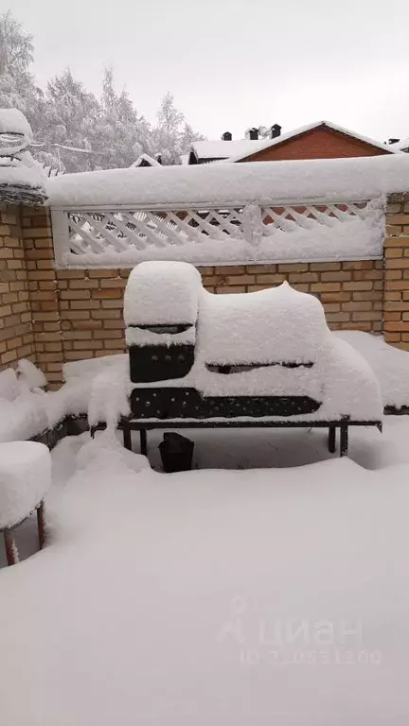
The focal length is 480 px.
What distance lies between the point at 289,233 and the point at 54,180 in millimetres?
2041

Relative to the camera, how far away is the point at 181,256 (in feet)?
13.7

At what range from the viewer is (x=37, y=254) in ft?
13.7

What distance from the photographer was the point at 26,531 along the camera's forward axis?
2.71 metres

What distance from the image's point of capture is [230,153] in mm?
26688

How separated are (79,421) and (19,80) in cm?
3001

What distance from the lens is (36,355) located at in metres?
4.34

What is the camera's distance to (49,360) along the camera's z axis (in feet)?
14.3

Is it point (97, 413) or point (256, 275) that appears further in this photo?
point (256, 275)

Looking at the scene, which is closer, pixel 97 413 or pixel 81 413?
pixel 97 413

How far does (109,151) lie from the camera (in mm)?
35406

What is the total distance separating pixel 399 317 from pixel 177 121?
4357cm

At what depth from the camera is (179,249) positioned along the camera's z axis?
418cm

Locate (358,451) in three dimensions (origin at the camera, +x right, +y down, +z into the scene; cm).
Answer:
(115, 66, 363)

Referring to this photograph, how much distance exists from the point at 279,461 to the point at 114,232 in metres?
2.46

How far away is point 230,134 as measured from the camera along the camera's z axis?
3353 centimetres

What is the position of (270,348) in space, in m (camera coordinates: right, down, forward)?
(0.42, -0.09, 3.11)

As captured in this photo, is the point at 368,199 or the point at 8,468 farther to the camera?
the point at 368,199

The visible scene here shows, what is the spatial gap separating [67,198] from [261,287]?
5.92ft

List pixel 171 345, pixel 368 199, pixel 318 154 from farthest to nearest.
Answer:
pixel 318 154 > pixel 368 199 > pixel 171 345

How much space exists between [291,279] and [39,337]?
2.27 meters

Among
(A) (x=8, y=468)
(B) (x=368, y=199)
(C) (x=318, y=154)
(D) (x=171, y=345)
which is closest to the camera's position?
(A) (x=8, y=468)

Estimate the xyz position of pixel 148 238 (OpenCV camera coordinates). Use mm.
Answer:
(-497, -1099, 4277)
